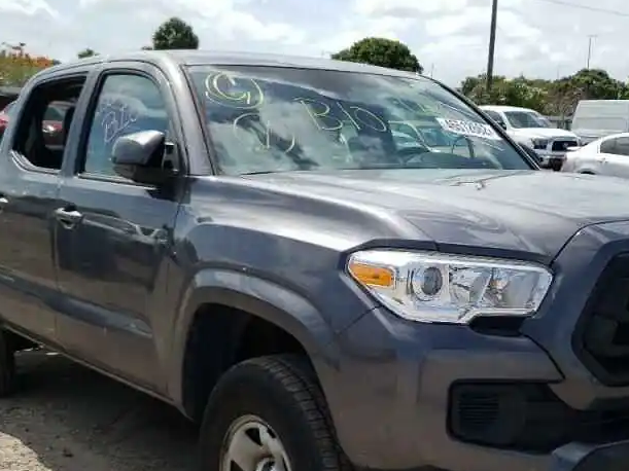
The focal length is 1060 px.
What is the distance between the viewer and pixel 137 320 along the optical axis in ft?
13.5

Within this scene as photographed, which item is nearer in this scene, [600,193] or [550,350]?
[550,350]

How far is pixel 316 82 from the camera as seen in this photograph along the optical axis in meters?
4.52

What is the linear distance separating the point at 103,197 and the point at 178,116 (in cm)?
54

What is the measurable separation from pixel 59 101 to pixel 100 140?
0.70m

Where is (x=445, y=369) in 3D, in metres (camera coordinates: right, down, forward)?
(0.35, 0.36, 2.80)

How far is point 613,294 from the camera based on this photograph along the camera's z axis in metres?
2.88

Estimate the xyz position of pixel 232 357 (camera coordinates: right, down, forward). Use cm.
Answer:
(-30, 44, 384)

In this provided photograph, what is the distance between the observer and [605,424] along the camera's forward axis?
113 inches

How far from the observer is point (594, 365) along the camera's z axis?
2822mm

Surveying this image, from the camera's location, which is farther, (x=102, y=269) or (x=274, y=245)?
(x=102, y=269)

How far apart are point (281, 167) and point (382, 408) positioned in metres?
1.37

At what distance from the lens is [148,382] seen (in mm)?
4136

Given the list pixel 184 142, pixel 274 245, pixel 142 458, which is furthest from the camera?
pixel 142 458

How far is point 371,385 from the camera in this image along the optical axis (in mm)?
2896

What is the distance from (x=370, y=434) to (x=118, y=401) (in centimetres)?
344

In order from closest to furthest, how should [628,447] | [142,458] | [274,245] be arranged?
1. [628,447]
2. [274,245]
3. [142,458]

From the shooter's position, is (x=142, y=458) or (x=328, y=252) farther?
(x=142, y=458)

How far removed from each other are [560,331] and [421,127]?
190cm

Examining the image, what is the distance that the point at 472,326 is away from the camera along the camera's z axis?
2851mm

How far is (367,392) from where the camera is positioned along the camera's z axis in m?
2.91

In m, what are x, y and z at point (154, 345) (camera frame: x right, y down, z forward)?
(-0.60, 0.41, 4.00)

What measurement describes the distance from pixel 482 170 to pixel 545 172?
10.8 inches
